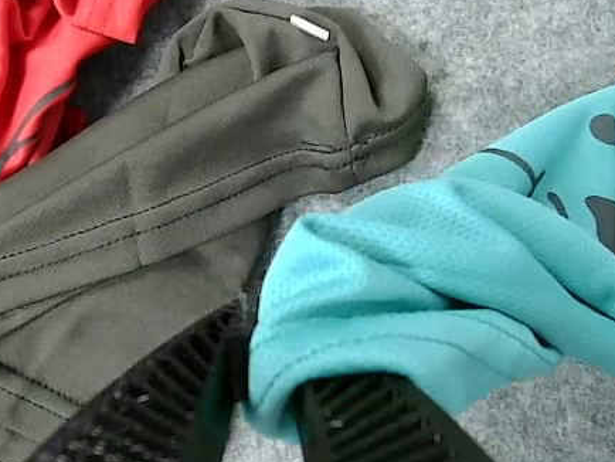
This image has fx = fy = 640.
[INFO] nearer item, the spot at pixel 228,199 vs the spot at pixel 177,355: spot at pixel 177,355
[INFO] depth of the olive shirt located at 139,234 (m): 0.216
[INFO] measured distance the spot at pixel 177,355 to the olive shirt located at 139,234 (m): 0.110
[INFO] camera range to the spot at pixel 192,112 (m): 0.219
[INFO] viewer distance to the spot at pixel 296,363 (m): 0.109
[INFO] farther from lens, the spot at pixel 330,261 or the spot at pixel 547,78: spot at pixel 547,78
